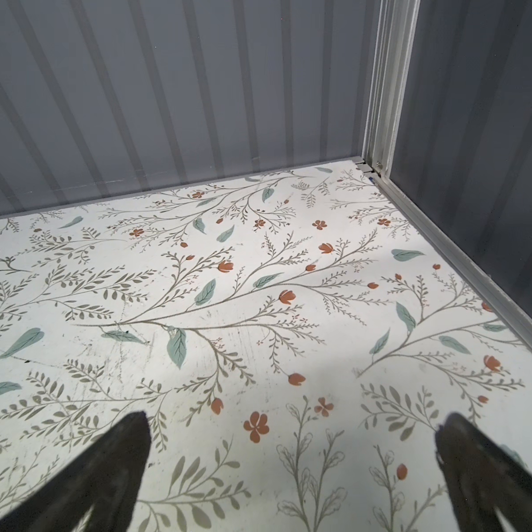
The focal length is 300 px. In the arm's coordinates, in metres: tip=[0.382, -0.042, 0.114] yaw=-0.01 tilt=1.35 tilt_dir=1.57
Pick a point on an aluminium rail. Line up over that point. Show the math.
Aluminium rail: pixel (530, 322)
Spot straight below the gripper: (295, 519)
Gap right in the image ~ 0.208 m
Gap up in the image ~ 0.126 m
Image right, in the arm's axes = (cos(yaw), sin(yaw)) = (cos(-0.01), sin(-0.01)) = (1.000, -0.010)
Image up, in the arm's axes = (-sin(yaw), cos(yaw)) = (0.010, 1.000)
Move = gap right * image right + gap up * image up = 0.208 * (1.000, -0.010) + 0.126 * (0.010, 1.000) = (0.209, 0.124) m
Goal = tip + move = (0.382, -0.042) + (0.209, 0.124) = (0.591, 0.082) m
Length of the move = sqrt(0.209**2 + 0.124**2) = 0.243 m
Lined up to begin with (within 0.02 m)? 0.243 >= 0.02, so no
